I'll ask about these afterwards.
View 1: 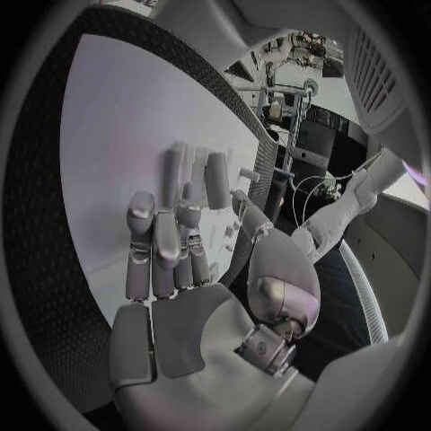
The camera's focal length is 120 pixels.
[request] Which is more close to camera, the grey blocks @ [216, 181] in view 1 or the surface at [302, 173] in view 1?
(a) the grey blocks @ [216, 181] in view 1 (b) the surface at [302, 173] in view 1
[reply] (a) the grey blocks @ [216, 181] in view 1
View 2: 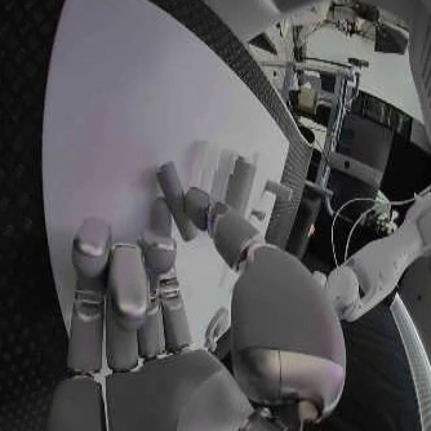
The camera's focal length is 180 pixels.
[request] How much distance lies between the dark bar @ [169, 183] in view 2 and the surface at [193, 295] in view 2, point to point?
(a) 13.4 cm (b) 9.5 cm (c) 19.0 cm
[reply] (a) 13.4 cm
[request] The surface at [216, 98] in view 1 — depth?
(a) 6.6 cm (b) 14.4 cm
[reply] (b) 14.4 cm
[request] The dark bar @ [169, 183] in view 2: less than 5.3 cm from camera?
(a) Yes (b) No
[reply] (b) No
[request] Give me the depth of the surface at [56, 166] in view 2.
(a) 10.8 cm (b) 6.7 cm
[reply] (b) 6.7 cm
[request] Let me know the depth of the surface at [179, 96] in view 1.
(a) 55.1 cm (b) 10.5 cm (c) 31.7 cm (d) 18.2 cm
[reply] (b) 10.5 cm
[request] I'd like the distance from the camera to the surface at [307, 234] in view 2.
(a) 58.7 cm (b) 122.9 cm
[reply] (b) 122.9 cm
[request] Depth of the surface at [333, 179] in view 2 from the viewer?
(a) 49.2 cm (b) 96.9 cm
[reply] (b) 96.9 cm
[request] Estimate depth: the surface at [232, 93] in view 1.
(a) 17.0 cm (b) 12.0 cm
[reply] (a) 17.0 cm
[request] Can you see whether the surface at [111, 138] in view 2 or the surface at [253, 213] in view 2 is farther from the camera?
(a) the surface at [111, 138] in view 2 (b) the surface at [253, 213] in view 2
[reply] (b) the surface at [253, 213] in view 2
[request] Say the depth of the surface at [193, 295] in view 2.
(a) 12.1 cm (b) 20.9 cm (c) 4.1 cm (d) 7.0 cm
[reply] (b) 20.9 cm
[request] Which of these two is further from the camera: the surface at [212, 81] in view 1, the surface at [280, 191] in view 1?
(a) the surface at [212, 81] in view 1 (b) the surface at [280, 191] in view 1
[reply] (b) the surface at [280, 191] in view 1
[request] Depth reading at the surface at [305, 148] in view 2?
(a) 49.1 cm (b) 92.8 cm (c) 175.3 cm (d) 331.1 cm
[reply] (a) 49.1 cm
